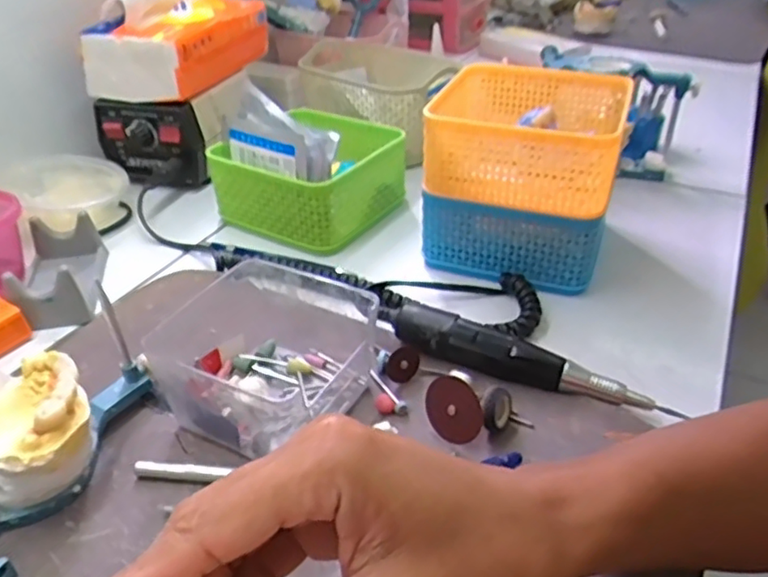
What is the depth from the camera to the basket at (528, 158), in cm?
47.1
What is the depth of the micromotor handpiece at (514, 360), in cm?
37.9
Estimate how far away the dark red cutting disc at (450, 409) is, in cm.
34.4
